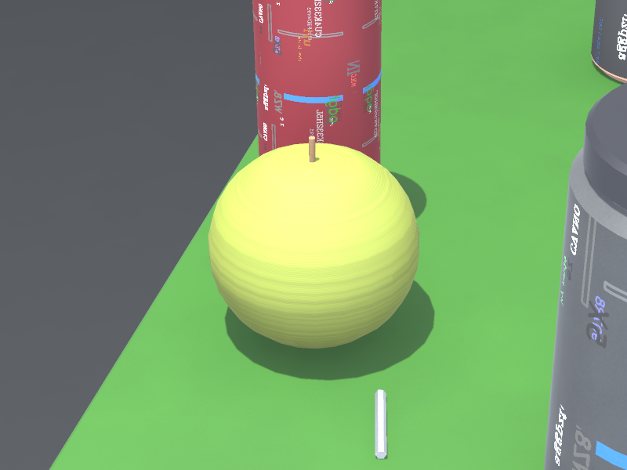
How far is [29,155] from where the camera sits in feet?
6.467

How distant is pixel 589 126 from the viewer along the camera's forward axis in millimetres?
468

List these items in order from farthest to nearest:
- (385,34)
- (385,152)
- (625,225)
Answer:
(385,34) → (385,152) → (625,225)

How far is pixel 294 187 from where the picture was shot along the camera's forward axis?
577 mm

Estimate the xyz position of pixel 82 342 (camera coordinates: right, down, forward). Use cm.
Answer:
(-24.6, 11.5, 163.3)

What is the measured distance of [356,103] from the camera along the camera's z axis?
0.631 meters

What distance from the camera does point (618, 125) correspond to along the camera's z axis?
0.466m

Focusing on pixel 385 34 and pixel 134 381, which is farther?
pixel 385 34

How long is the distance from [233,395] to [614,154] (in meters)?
0.204

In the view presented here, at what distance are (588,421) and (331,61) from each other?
19.6cm

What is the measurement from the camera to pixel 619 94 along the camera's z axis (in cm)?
48.3

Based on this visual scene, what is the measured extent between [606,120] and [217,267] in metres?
0.185

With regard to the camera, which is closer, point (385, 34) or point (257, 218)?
point (257, 218)

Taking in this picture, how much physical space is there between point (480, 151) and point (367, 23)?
15.0cm

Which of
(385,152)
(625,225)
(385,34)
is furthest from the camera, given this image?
(385,34)

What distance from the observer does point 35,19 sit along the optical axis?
7.597ft

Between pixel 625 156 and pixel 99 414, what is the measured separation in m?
0.238

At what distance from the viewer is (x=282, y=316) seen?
58.0cm

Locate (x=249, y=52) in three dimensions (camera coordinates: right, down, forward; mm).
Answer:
(-92, -264, 2212)

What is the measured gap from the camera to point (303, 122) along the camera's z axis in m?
0.631

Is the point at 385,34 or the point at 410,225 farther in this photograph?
the point at 385,34

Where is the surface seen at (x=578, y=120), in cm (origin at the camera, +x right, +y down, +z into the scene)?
(13.4, -5.8, 77.2)

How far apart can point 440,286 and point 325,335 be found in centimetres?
8.3
